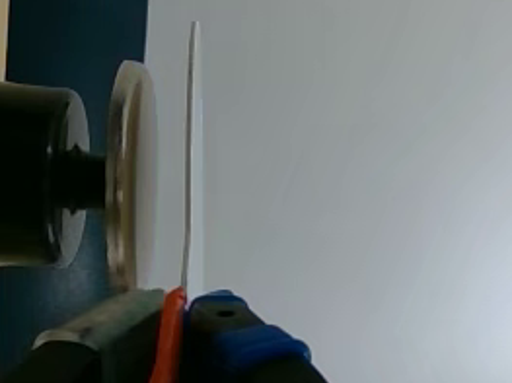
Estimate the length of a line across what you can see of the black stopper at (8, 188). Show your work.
True size ≈ 3.4 cm
Opposite edges: (8, 84), (8, 263)
Size in pixels = 263 − 84 = 179 px
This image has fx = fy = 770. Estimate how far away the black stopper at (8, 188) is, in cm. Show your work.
Distance = focal length × true size / size in pixels = 770 × 3.4 / 179 = 14.6 cm
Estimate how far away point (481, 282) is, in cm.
164.3
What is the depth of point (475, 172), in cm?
136.0
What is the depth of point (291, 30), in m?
1.136
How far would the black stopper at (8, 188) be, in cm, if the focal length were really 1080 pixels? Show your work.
Distance = focal length × true size / size in pixels = 1080 × 3.4 / 179 = 20.5 cm
